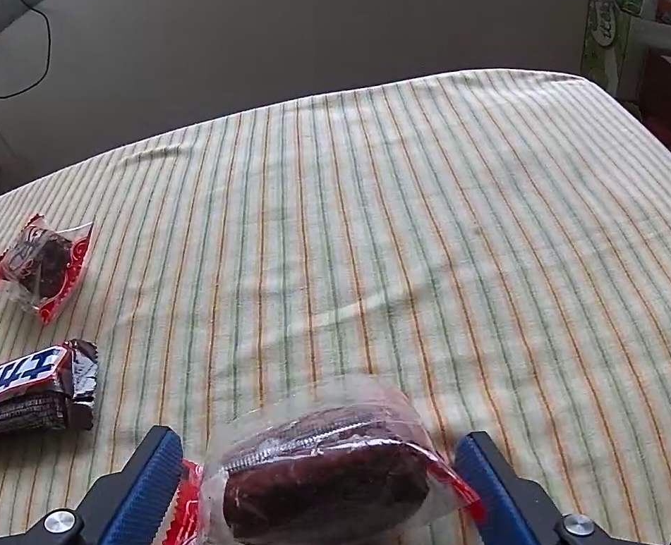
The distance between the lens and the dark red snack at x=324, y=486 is 8.4 centimeters.
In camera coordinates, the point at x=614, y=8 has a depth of 49.5 centimeters.
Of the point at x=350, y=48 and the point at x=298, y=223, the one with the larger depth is the point at x=350, y=48.
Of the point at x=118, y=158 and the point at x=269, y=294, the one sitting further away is the point at x=118, y=158.
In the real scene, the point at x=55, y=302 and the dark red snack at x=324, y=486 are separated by 14.4 centimeters, point to point.
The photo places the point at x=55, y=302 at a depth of 15.9 centimeters.
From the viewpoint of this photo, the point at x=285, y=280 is 17.2 centimeters away.
